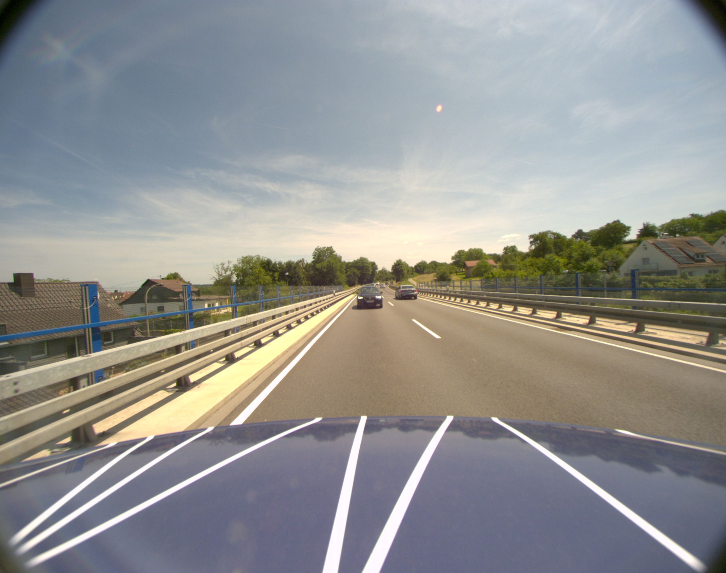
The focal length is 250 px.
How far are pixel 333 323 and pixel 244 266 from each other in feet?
241

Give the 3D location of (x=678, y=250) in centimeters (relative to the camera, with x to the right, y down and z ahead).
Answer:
(5160, -642, 4184)

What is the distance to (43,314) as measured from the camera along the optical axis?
55.8ft

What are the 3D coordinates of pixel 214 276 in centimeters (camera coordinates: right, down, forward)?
(-4634, -414, 7879)

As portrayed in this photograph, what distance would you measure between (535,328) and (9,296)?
98.1 feet

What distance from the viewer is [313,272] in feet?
210

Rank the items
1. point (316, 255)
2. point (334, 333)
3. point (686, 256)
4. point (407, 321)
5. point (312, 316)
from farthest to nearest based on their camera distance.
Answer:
point (316, 255) → point (686, 256) → point (312, 316) → point (407, 321) → point (334, 333)

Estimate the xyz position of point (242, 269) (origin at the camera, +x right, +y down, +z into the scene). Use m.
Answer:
(-36.13, -5.75, 75.48)

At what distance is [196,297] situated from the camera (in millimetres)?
55569

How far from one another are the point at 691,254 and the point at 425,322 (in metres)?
58.4

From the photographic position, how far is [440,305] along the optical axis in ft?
59.9

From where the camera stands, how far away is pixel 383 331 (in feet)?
28.9

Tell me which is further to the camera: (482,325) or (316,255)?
(316,255)

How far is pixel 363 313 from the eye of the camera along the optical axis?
14410 millimetres

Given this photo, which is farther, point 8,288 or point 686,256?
point 686,256

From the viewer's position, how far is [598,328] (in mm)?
7468

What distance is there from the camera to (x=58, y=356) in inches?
627

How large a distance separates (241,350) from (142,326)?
5.36 feet

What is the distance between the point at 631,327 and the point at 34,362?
2815 centimetres

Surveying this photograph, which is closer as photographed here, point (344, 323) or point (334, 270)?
point (344, 323)

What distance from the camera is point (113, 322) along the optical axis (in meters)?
19.4

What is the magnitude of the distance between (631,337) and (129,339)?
28.6m

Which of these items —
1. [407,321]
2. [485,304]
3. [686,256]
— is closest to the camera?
[407,321]
